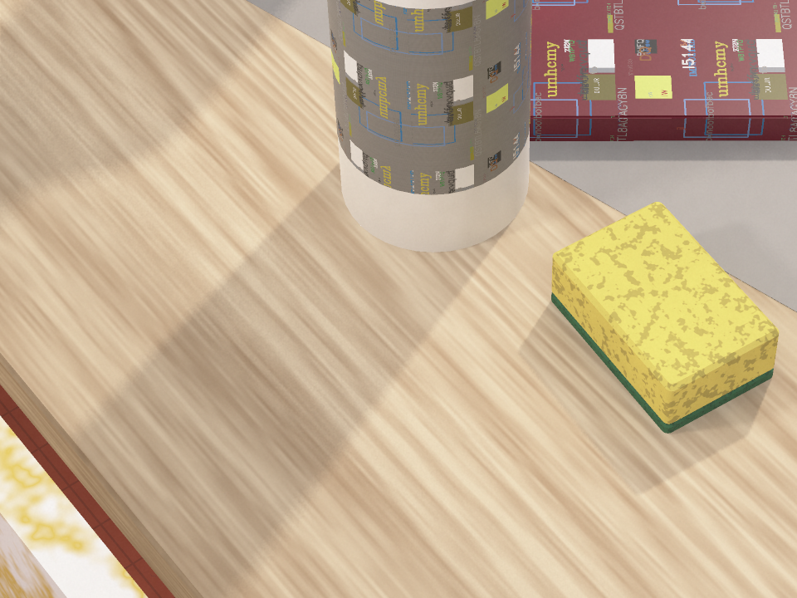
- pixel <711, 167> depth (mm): 1135
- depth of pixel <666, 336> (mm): 1032
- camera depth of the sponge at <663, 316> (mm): 1039
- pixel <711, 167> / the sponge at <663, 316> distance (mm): 123
